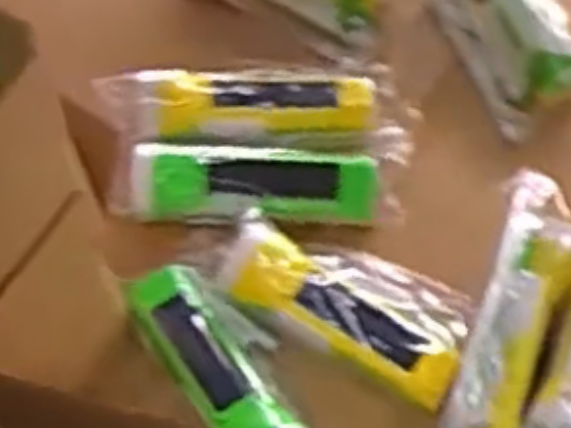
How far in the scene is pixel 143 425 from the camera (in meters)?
0.61

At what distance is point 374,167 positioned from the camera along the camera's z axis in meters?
0.85

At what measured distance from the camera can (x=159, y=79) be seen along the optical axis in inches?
35.45

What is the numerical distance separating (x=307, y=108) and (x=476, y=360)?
23.1cm

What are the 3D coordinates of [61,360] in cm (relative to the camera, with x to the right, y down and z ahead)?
(-12.3, 8.1, 70.1)

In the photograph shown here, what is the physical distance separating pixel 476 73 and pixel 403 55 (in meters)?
0.10

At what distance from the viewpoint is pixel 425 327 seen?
0.80 metres

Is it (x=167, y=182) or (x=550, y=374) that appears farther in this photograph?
(x=167, y=182)

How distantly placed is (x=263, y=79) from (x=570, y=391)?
324mm

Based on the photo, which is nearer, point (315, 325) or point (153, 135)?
point (315, 325)

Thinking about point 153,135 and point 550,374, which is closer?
point 550,374

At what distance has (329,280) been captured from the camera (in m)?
0.80

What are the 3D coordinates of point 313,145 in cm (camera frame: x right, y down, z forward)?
(2.0, -4.8, 88.3)

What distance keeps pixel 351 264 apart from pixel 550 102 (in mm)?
199

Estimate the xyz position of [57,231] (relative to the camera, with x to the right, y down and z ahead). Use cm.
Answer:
(-11.7, 0.9, 66.1)

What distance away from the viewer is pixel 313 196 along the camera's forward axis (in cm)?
85.4

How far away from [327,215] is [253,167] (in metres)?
0.06

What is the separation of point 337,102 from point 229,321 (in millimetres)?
181

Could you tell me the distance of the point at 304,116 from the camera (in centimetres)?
89.1

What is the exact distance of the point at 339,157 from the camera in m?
0.87

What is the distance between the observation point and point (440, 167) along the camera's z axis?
97.2 centimetres
